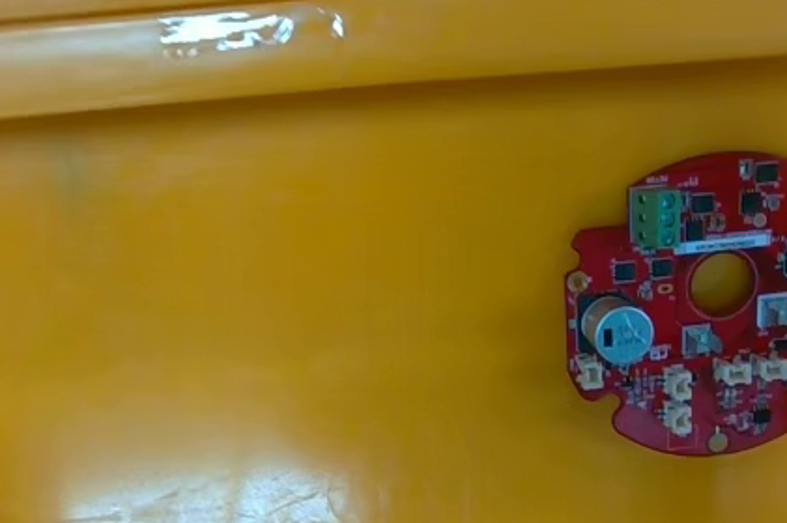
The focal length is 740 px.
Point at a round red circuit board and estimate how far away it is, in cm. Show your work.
Pixel: (718, 303)
Opposite edges: (715, 154), (715, 452)
Size in pixels = 452 - 154 = 298 px
Physical size ≈ 8.9 cm
Depth = focal length · physical size / size in pixels = 740 · 8.9 / 298 = 22.1 cm
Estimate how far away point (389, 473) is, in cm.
24.2
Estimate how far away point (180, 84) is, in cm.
12.7
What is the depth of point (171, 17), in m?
0.12
